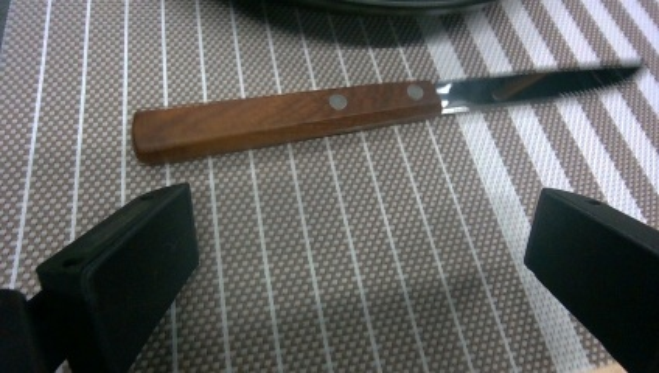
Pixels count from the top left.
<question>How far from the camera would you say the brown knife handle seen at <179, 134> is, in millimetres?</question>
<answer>Around 99 mm.</answer>
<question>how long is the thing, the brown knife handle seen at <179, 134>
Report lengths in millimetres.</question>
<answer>About 98 mm, I think.</answer>
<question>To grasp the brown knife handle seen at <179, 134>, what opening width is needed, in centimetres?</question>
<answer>Maybe 1.4 cm.</answer>
